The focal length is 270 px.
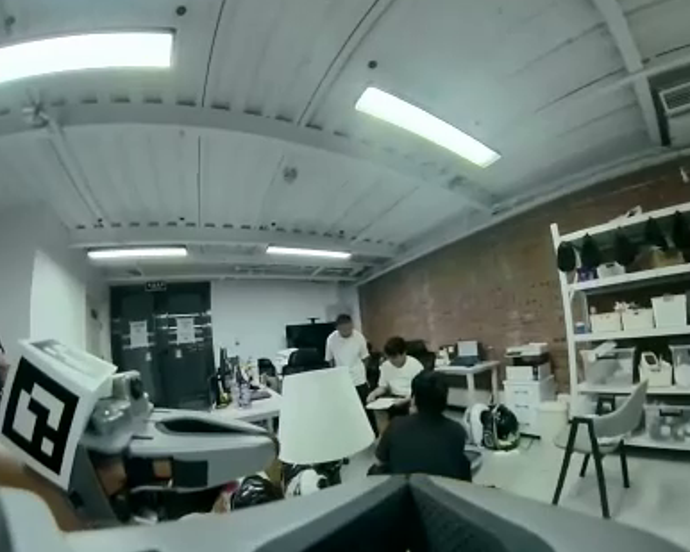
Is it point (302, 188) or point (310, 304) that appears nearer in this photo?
point (302, 188)

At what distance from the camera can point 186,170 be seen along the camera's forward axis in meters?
2.560

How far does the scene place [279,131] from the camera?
2.087m

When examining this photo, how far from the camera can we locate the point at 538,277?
2.550 metres

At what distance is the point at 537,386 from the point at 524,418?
37.6 cm

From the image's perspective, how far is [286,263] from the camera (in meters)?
4.776

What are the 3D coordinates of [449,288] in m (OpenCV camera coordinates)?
(1.525, 0.147, 3.794)

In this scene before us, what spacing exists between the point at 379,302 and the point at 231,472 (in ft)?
17.387

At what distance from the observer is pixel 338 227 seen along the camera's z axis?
13.673 feet

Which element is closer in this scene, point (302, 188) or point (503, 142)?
point (503, 142)

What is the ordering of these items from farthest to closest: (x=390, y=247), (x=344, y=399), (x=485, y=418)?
1. (x=390, y=247)
2. (x=485, y=418)
3. (x=344, y=399)

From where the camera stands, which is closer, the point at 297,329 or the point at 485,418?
the point at 485,418

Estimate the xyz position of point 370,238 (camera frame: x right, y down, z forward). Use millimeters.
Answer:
(422, -636, 4623)

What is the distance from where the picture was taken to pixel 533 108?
1.806 m

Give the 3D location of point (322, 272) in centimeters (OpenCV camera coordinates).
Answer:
(-43.1, -7.4, 536.4)

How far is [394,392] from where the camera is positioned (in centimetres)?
250.6

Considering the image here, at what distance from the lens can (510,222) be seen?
116.91 inches

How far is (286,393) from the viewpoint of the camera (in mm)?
533

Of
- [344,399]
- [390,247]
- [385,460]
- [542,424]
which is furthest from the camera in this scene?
[390,247]

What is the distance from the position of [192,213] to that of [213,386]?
2.169 meters

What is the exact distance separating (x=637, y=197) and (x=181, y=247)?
4.865m

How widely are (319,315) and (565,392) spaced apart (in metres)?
4.292

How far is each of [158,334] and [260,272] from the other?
6.740ft
